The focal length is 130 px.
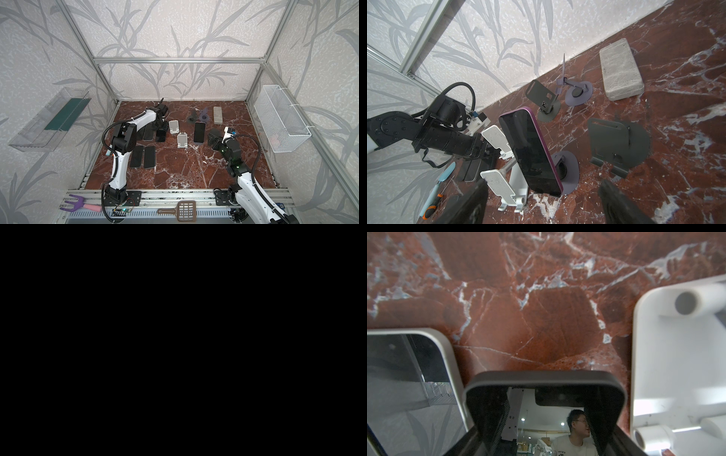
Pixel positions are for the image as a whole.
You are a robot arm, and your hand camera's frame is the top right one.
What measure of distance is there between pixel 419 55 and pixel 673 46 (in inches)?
36.07

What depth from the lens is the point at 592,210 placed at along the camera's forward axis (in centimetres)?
20.4

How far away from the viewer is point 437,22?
0.463 meters

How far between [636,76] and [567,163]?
0.213m

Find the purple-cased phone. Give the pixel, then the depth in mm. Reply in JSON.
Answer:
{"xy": [530, 153], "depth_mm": 199}

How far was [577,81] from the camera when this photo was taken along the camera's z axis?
39.5 centimetres

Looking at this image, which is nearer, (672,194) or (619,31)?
(672,194)

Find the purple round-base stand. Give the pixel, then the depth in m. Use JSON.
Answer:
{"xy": [570, 168], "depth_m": 0.259}

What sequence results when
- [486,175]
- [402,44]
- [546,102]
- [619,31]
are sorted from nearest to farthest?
[486,175] < [546,102] < [619,31] < [402,44]

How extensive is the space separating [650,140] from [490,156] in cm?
40.8

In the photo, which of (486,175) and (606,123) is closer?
(606,123)

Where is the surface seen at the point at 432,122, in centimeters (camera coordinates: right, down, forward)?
(-26.5, 2.2, 30.4)

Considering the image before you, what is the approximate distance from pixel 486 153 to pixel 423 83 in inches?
25.87

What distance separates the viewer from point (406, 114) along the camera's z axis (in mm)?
272

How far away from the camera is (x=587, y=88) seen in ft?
1.156

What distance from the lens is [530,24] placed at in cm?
46.3

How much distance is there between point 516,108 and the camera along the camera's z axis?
21.20 inches

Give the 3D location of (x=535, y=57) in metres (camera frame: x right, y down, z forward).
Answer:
(-0.029, -0.227, 0.551)

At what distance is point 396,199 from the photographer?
0.547 m
